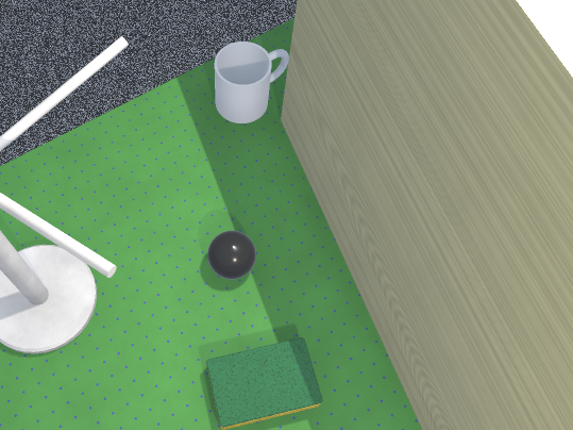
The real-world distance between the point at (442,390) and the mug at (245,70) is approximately 481 mm.
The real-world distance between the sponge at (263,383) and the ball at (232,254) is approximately 143 mm.
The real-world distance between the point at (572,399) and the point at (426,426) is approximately 276 mm.
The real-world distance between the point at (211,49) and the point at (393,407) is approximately 1243 mm.
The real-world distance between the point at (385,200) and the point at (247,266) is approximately 188 mm.
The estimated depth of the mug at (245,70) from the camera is 833 mm.
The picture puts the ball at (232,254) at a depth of 680 mm.
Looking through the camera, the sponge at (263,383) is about 646 mm away.
